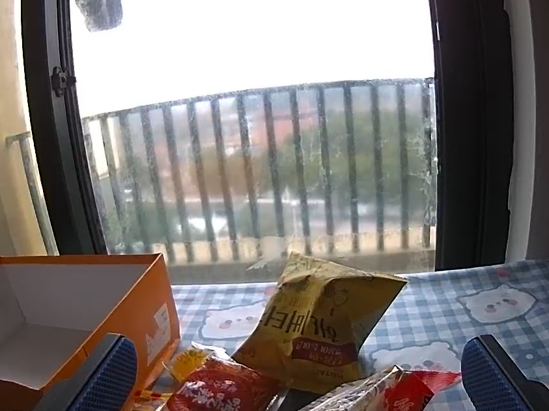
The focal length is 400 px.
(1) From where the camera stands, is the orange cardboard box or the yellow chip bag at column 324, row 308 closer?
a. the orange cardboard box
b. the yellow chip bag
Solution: b
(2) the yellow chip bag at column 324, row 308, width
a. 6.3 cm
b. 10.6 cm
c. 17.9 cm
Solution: b
